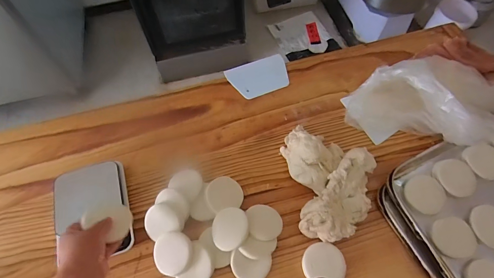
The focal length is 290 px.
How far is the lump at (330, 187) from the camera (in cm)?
53.2
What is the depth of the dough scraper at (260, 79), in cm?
69.1
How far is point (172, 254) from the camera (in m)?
0.473
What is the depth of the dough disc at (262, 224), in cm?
51.4
